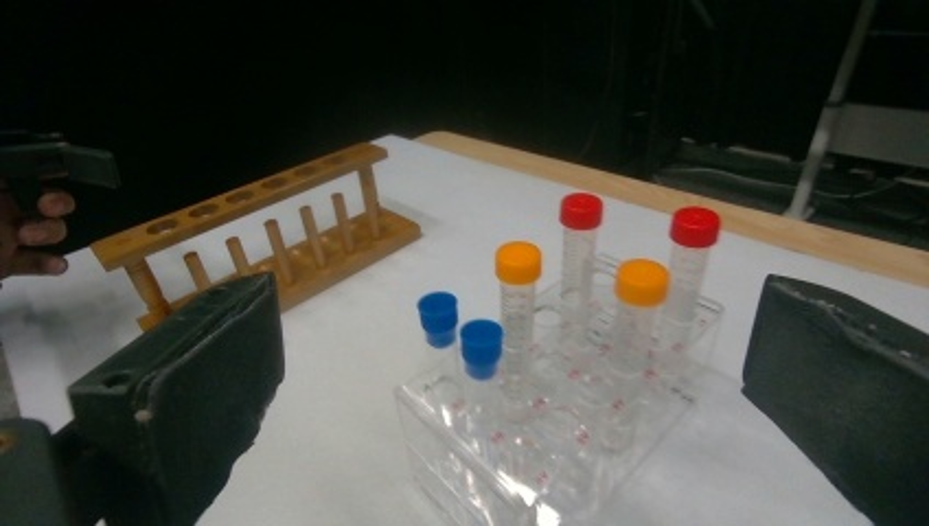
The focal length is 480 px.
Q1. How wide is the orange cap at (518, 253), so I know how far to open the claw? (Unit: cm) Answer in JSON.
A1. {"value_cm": 1.9}

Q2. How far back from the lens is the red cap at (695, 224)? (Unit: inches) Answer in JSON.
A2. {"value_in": 8.3}

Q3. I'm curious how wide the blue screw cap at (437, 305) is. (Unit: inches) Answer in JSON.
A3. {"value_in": 0.5}

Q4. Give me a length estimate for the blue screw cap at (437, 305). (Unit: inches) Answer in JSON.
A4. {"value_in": 0.9}

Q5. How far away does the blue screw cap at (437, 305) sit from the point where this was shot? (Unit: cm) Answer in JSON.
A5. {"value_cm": 19.3}

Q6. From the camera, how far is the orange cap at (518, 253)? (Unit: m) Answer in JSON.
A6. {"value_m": 0.212}

